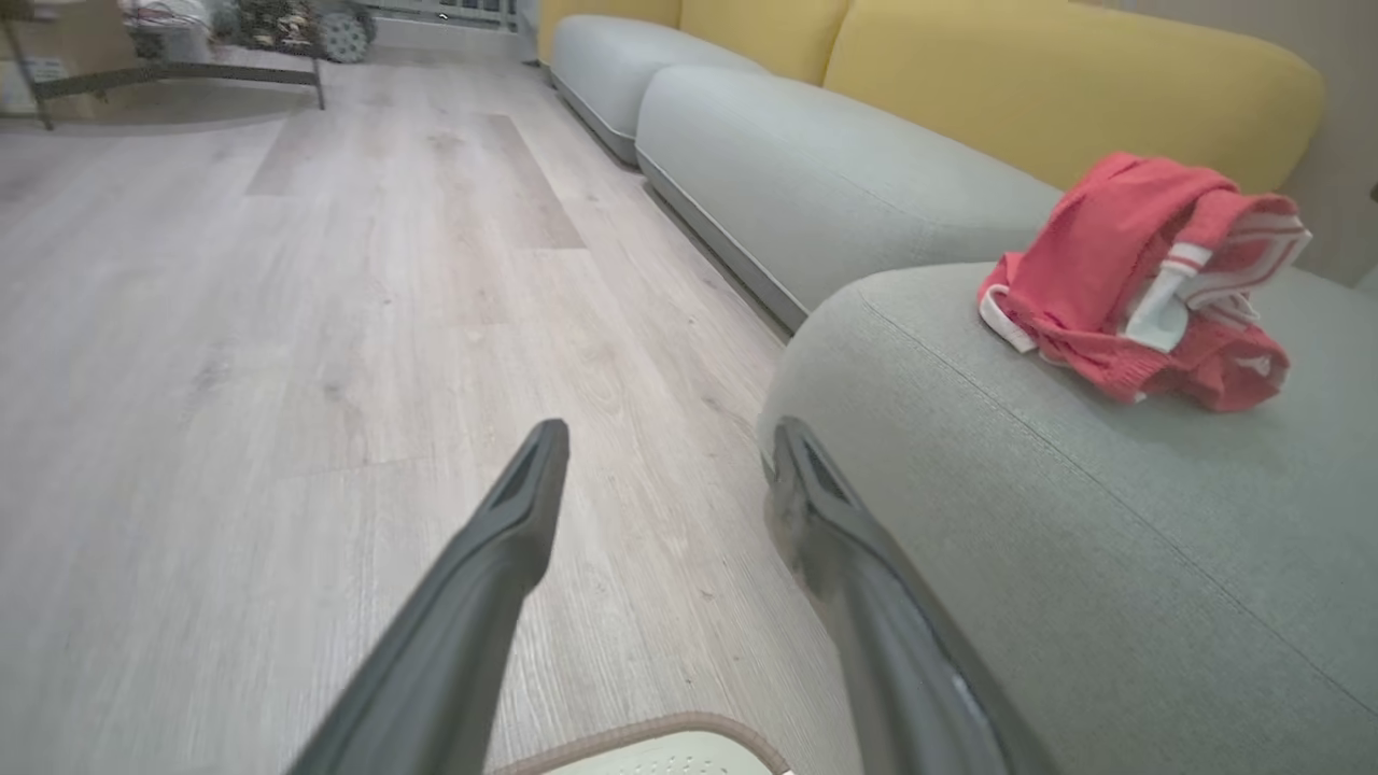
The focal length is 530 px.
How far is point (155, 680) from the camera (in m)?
0.441
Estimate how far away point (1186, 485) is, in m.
0.336
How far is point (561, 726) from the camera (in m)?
0.477
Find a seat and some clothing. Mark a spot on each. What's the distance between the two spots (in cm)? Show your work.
Seat: at (1023, 516), depth ≈ 36.8 cm
Clothing: at (1141, 280), depth ≈ 35.7 cm
Offset across the image ≈ 18.5 cm
Depth offset = 36.8 − 35.7 = 1.1 cm
Total distance = √(offset across the image² + depth offset²) = √(18.5² + 1.1²) = 18.5 cm
